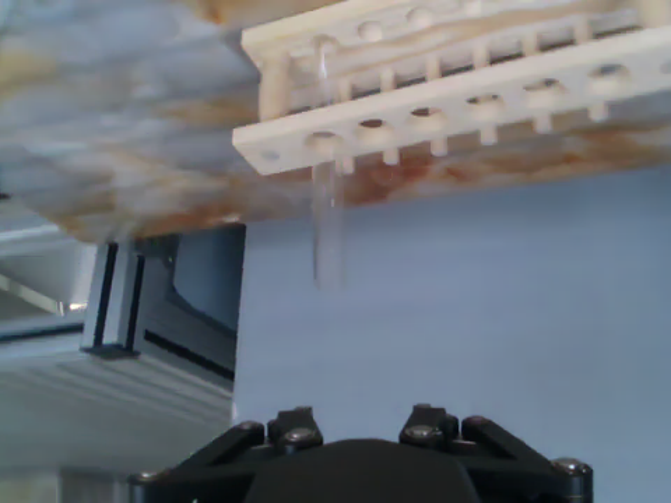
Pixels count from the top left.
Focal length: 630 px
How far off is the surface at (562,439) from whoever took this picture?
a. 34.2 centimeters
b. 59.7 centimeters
b. 59.7 centimeters
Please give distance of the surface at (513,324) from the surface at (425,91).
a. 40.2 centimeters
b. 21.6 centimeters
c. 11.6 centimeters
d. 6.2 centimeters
a. 40.2 centimeters
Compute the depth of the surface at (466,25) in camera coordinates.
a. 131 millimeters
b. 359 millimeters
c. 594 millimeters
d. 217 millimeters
b. 359 millimeters
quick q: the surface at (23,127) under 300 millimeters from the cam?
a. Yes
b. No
b. No
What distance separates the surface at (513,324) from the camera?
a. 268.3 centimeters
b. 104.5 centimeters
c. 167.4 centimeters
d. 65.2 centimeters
d. 65.2 centimeters
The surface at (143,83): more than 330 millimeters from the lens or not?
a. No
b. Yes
b. Yes
